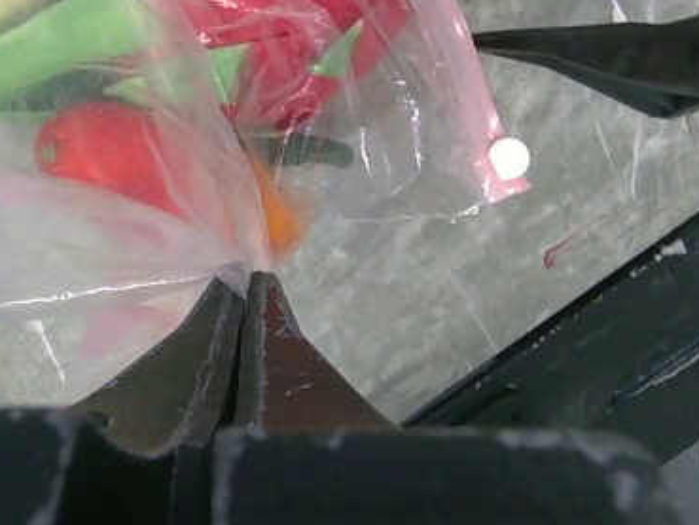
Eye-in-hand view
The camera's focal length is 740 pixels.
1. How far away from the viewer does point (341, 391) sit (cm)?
9cm.
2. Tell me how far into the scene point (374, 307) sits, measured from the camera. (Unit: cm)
39cm.
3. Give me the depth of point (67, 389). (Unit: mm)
375mm.
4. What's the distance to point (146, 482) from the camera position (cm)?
4cm.
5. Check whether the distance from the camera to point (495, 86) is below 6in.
No.
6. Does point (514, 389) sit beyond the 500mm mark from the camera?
No.
